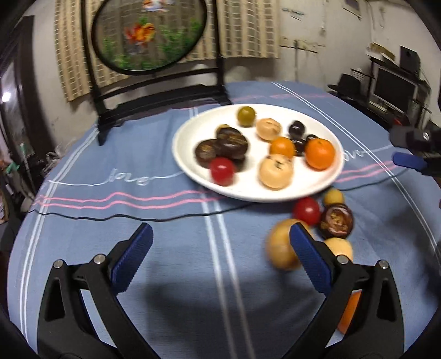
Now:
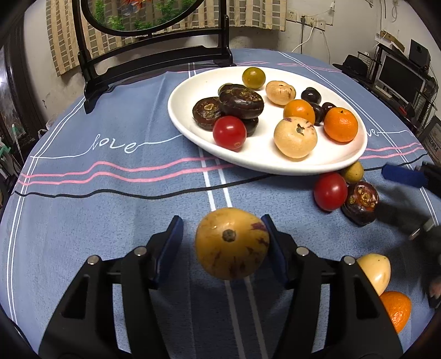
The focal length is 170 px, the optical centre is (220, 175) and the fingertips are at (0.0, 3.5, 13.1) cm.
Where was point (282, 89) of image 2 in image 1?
[269, 127]
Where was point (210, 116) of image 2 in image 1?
[207, 157]
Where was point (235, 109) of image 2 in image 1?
[225, 151]
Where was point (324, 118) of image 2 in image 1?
[305, 149]
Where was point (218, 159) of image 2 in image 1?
[214, 192]
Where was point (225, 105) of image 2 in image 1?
[218, 148]
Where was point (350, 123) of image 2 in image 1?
[327, 152]
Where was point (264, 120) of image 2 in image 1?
[252, 156]
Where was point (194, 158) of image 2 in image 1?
[195, 191]
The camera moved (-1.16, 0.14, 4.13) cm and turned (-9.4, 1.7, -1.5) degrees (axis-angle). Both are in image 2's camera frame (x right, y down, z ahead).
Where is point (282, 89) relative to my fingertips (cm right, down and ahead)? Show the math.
Same point in image 1: (269, 127)
Lens distortion: too large to triangulate
Depth by eye ≈ 19.6 cm
Right of the camera ≈ 8.4 cm
Down from the camera ≈ -11.4 cm
Offset = (right, down, depth) − fingertips = (8.4, -11.4, 19.6) − (0.0, 3.5, 13.1) = (8.4, -14.9, 6.5) cm
Is that point where the fingertips would close? no
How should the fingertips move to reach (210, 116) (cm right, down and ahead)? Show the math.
Same point in image 1: (207, 157)
Lens distortion: too large to triangulate
Depth by eye ≈ 16.8 cm
Right of the camera ≈ -1.0 cm
Down from the camera ≈ -6.0 cm
Offset = (right, down, depth) − fingertips = (-1.0, -6.0, 16.8) − (0.0, 3.5, 13.1) = (-1.0, -9.5, 3.7) cm
Is that point where the fingertips would close? no
